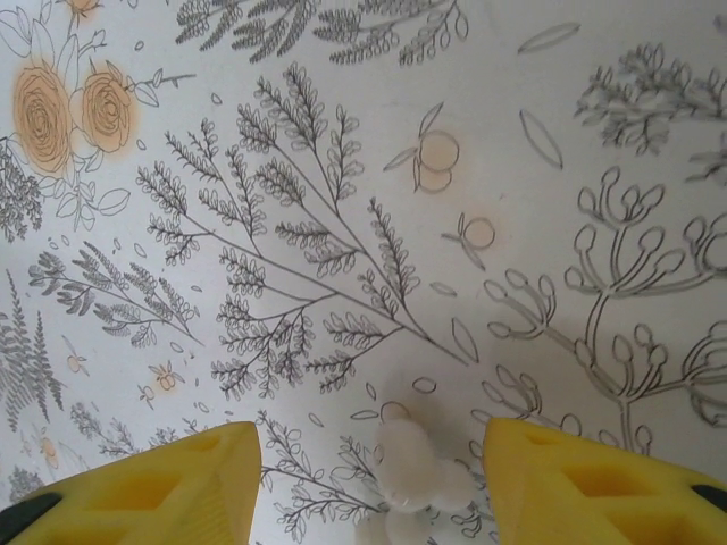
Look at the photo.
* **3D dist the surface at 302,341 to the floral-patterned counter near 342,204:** 43 mm.
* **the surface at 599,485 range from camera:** 72 mm.
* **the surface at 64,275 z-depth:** 186 mm.
